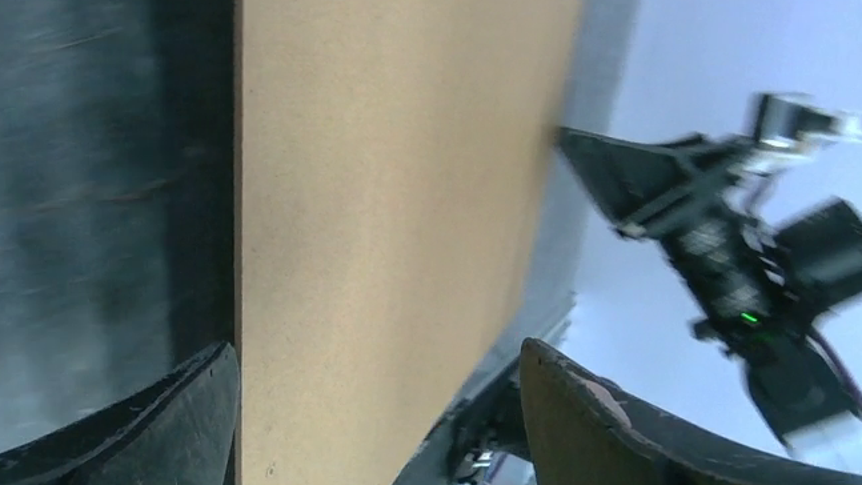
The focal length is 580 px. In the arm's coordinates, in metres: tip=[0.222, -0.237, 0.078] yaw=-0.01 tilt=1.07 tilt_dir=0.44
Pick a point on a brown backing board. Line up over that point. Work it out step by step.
Brown backing board: pixel (407, 52)
Going straight down, the gripper lands at: (234, 302)
Error right in the picture ≈ 0.111 m
Error up in the picture ≈ 0.059 m
Picture right, in the arm's axes = (cos(yaw), sin(yaw)) = (cos(-0.01), sin(-0.01)) = (1.000, -0.010)
Picture up, in the arm's axes = (-sin(yaw), cos(yaw)) = (0.010, 1.000)
Move = error right × picture right + error up × picture up = 0.111 × (1.000, -0.010) + 0.059 × (0.010, 1.000) = (0.112, 0.058) m
Target = tip + move = (0.222, -0.237) + (0.112, 0.058) = (0.334, -0.179) m
Length of the move = √(0.112² + 0.058²) = 0.126 m
Lined up to begin with (within 0.02 m)? 0.126 ≥ 0.02, so no
